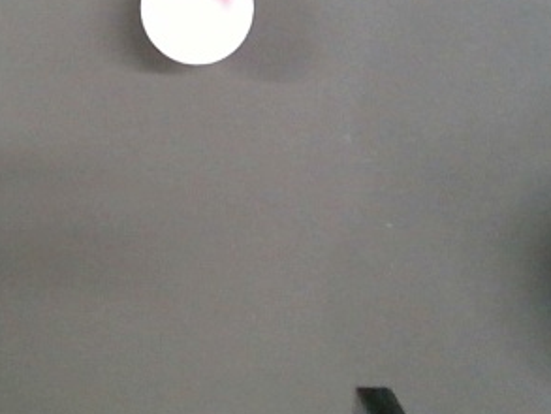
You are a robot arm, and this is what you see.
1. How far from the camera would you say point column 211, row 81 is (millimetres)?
around 583 millimetres
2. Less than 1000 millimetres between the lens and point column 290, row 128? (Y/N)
Y
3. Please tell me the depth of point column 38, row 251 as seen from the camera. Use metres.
around 0.614 metres
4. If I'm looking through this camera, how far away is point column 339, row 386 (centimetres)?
around 68.6 centimetres
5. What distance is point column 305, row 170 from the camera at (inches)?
around 24.2 inches
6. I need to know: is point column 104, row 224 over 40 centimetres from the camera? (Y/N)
Y
